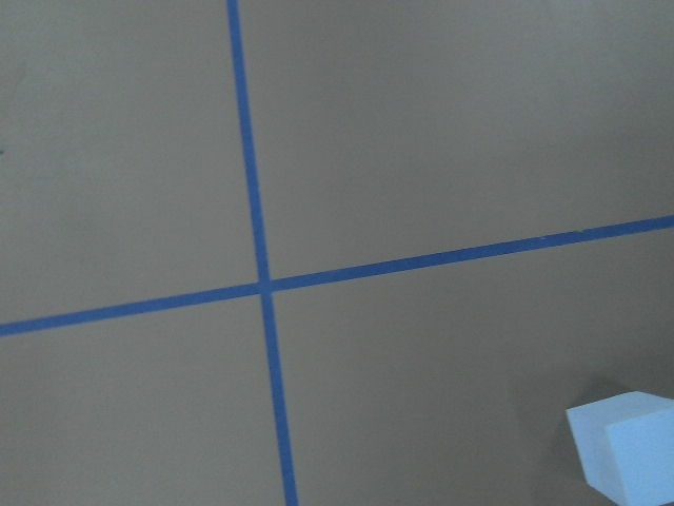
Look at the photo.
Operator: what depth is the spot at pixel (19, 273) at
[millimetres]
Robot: I'd say 410 mm.
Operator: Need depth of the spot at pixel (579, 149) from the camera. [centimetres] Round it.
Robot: About 41 cm.
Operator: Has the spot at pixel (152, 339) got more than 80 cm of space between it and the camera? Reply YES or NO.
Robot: NO
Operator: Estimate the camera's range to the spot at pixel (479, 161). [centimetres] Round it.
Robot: Its depth is about 41 cm.
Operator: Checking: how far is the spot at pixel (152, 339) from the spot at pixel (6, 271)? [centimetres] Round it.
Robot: It's about 14 cm.
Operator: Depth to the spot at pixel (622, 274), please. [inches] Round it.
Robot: About 16 in.
